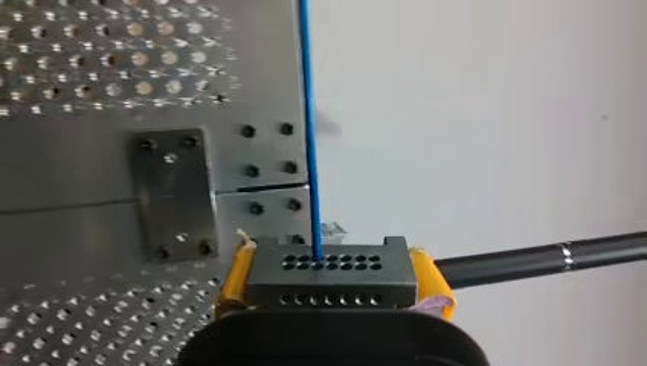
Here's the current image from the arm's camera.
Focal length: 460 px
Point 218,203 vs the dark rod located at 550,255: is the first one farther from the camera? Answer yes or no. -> No
